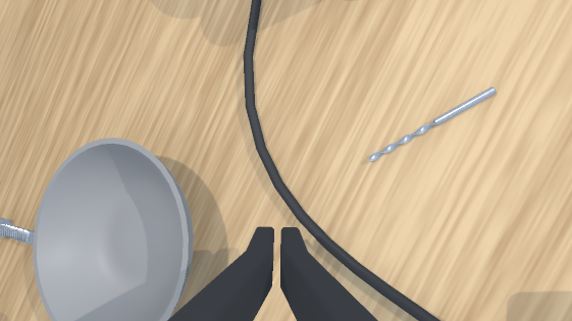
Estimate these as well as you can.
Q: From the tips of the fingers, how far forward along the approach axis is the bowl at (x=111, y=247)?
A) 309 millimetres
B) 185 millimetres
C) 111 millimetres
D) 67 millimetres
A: D) 67 millimetres
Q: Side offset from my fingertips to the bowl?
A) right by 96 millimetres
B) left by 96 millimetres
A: B) left by 96 millimetres
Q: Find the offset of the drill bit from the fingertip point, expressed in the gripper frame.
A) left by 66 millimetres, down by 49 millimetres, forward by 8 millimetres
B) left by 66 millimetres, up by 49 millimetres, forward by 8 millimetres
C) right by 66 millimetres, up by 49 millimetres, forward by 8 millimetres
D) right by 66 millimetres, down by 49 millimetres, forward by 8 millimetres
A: C) right by 66 millimetres, up by 49 millimetres, forward by 8 millimetres
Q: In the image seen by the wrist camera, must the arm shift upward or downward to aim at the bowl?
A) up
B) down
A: B) down
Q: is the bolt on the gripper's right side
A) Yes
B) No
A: B) No
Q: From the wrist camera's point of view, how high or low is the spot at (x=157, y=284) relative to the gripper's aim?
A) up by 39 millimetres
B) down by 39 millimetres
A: B) down by 39 millimetres
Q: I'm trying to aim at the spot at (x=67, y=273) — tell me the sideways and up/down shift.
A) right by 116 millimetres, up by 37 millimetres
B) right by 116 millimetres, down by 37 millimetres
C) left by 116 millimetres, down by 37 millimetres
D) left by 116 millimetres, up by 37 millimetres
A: C) left by 116 millimetres, down by 37 millimetres
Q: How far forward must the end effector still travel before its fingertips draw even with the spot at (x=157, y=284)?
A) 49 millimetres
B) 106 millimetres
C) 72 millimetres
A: A) 49 millimetres
